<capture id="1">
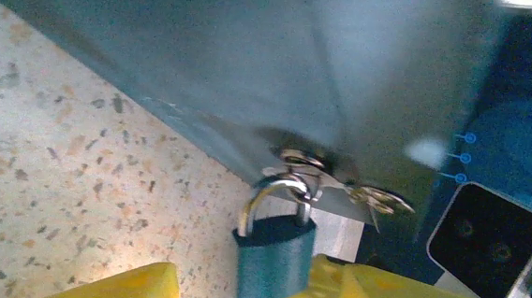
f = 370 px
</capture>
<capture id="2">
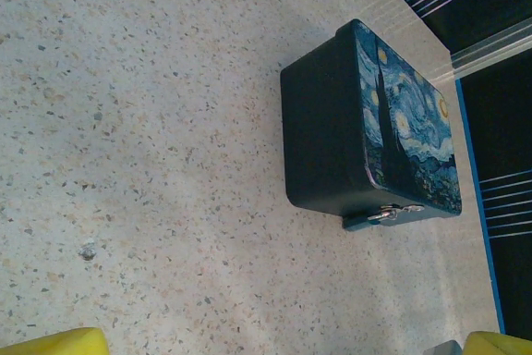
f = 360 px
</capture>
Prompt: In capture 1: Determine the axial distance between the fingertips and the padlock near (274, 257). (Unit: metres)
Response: 0.009 metres

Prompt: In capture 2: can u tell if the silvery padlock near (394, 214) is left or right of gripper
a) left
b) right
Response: b) right

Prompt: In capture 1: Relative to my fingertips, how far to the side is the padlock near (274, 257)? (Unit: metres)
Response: 0.004 metres to the right

